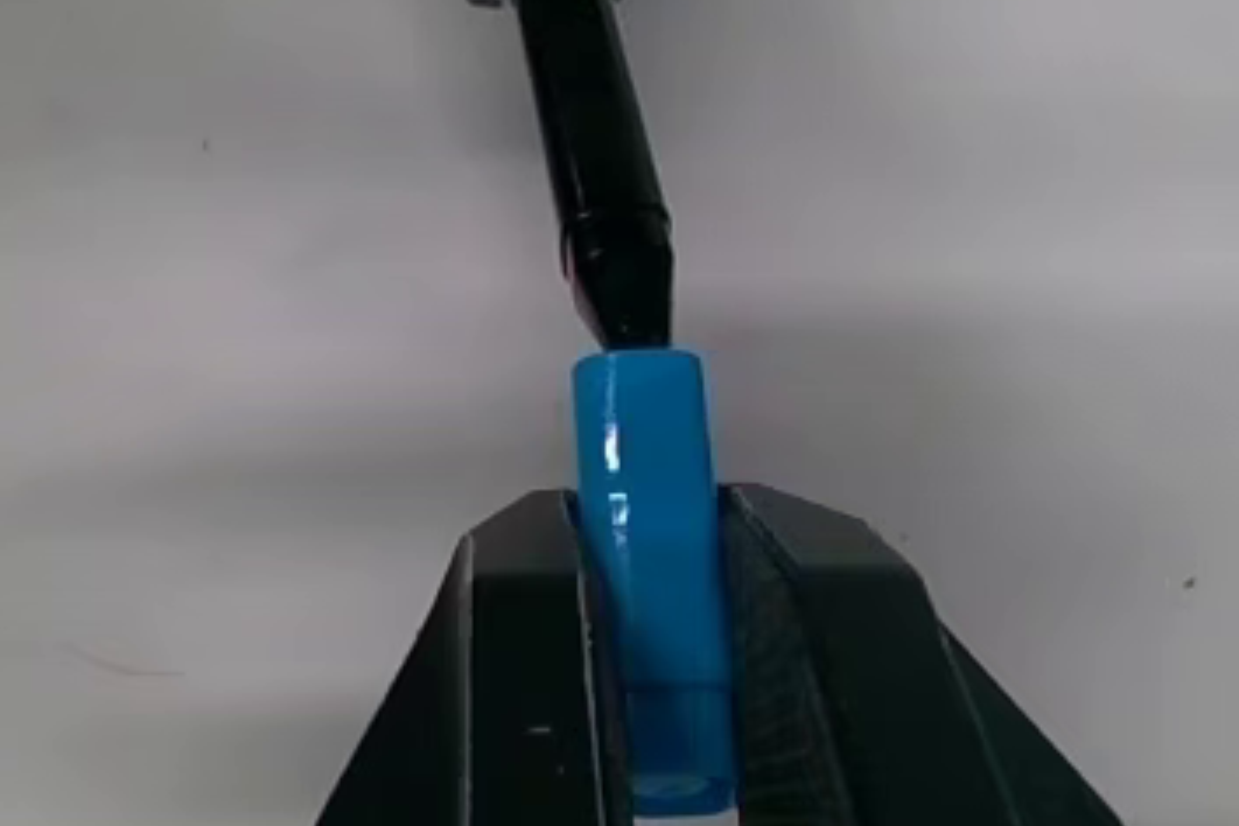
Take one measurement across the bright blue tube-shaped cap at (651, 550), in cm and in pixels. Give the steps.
Real size ≈ 3.3 cm
Edges: (635, 353), (674, 816)
Size in pixels = √((674 - 635)² + (816 - 353)²) = 465 px
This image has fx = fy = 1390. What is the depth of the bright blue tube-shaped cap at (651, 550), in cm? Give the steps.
Distance from the camera = focal length · real size / size in pixels = 1390 · 3.3 / 465 = 9.9 cm
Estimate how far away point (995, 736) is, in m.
0.067
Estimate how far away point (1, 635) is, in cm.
17.5
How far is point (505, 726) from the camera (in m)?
0.069
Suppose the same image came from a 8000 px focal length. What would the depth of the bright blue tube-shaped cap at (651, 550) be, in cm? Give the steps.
Distance from the camera = focal length · real size / size in pixels = 8000 · 3.3 / 465 = 56.8 cm
